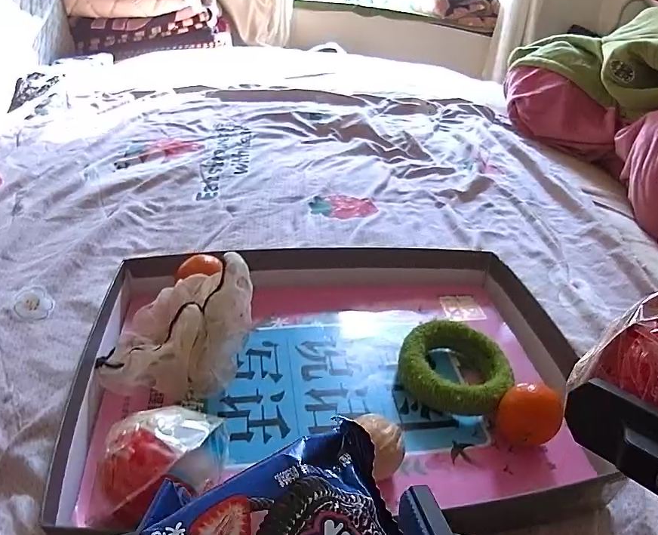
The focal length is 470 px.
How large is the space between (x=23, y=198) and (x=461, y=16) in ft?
9.587

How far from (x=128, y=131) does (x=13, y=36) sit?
2.764 ft

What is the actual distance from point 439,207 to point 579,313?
0.698 ft

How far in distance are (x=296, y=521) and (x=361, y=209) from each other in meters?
0.432

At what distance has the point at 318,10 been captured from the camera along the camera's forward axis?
253.0cm

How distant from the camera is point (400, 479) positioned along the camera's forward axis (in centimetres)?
21.9

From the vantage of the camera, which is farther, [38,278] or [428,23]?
[428,23]

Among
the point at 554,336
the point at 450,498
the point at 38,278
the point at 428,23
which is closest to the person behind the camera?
the point at 450,498

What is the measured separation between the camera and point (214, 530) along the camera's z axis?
81mm

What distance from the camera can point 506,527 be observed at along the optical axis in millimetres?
195

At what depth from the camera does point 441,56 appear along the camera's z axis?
2.766m

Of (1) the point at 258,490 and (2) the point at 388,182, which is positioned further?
(2) the point at 388,182

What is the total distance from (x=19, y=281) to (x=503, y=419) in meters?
0.379

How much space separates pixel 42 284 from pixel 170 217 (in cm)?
15.0

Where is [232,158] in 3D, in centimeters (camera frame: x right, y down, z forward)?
(-12.0, -14.2, 57.9)

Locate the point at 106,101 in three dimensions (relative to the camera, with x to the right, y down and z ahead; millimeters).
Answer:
(-440, -364, 841)

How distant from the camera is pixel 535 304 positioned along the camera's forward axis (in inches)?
12.76

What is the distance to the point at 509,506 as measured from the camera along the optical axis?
182 mm

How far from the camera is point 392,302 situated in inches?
14.05

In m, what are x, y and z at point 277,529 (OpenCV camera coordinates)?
(-0.010, 0.053, 0.084)

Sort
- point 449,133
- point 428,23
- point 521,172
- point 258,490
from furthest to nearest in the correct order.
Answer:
point 428,23 > point 449,133 > point 521,172 > point 258,490

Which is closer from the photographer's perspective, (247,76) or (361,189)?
(361,189)

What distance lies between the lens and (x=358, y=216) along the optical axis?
485 mm
